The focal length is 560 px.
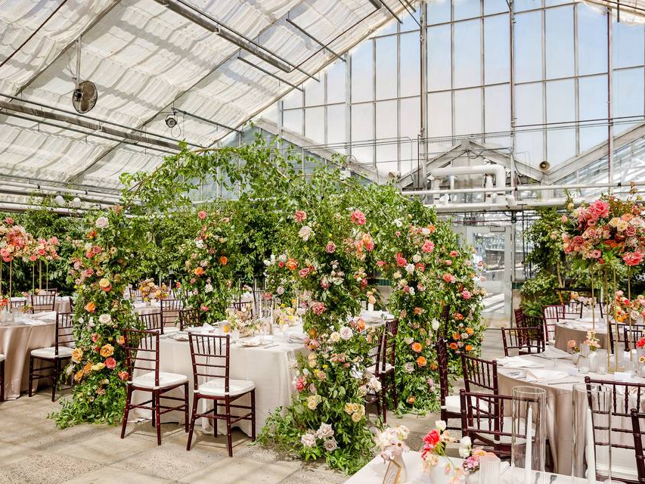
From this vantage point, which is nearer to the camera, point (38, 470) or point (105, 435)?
point (38, 470)

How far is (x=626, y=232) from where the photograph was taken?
3.63 meters

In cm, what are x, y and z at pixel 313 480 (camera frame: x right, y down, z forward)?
(-7, 174, 406)

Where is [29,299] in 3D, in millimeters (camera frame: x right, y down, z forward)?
(-5584, 1089, 10560)

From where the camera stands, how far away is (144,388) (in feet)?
15.8

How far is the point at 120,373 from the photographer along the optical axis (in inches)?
209

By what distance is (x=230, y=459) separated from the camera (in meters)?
4.47

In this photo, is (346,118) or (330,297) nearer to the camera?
(330,297)

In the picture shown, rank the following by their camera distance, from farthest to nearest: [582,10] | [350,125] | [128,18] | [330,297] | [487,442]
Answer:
[350,125], [582,10], [128,18], [330,297], [487,442]

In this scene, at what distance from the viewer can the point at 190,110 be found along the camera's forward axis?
1422 cm

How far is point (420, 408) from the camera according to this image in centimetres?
585

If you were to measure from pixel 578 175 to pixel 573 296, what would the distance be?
655cm

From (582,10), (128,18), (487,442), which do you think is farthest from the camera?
(582,10)

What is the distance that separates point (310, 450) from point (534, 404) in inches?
124

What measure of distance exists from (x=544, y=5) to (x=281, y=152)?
7793 millimetres

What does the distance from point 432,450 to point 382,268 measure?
434 cm

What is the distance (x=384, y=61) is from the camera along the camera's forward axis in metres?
14.8

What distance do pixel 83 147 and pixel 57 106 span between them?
6.78 feet

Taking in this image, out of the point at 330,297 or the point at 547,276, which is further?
the point at 547,276

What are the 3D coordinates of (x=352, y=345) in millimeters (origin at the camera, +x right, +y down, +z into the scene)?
(242, 833, 4455)

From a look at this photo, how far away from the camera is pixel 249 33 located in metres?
12.1

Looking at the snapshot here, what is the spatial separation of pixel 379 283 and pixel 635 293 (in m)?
5.75

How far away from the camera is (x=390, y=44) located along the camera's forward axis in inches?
582
